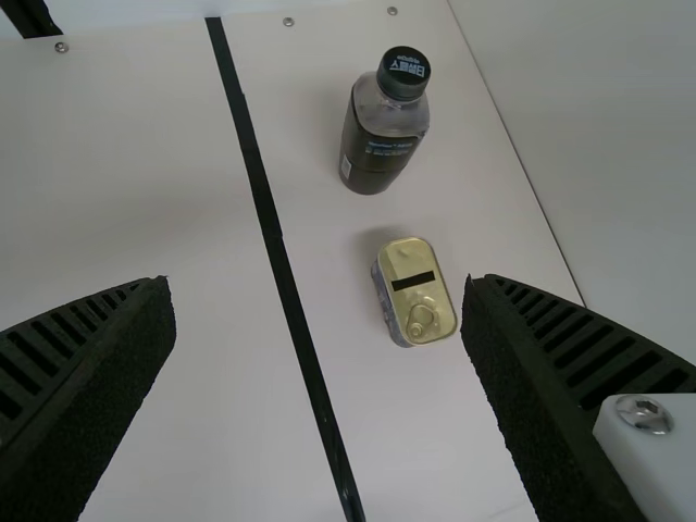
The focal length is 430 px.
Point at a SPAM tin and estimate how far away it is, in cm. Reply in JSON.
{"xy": [411, 294], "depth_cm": 39.7}
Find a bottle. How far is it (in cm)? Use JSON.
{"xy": [380, 136], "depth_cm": 36.0}
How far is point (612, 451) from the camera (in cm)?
5.9
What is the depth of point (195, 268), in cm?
41.7
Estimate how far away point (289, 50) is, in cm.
51.3
